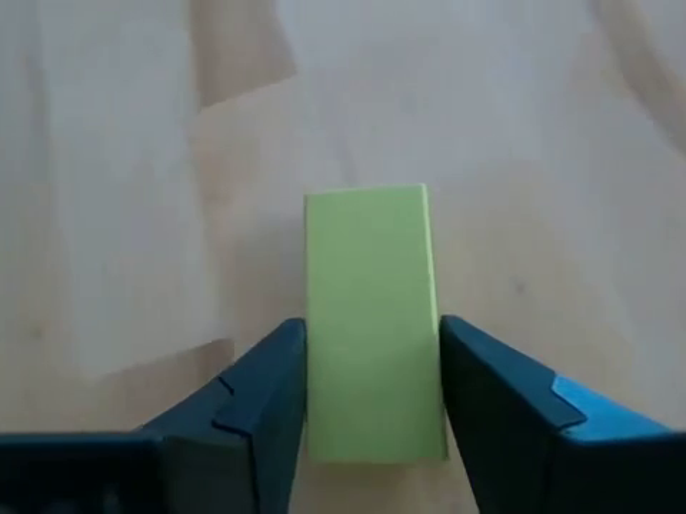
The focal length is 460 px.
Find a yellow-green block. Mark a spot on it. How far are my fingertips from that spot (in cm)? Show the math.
Where the fingertips would meet: at (378, 337), depth ≈ 10.9 cm
Yellow-green block: at (375, 399), depth ≈ 9.1 cm
Forward = object depth - fingertip depth = 9.1 - 10.9 = -1.8 cm
Right of the fingertips ≈ -0.2 cm
Down from the fingertips ≈ 0.9 cm
Distance = √(forward² + right² + down²) = √((-1.8)² + (-0.2)² + 0.9²) = 2.0 cm
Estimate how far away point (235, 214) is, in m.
0.114
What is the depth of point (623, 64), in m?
0.111
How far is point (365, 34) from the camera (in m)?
0.122
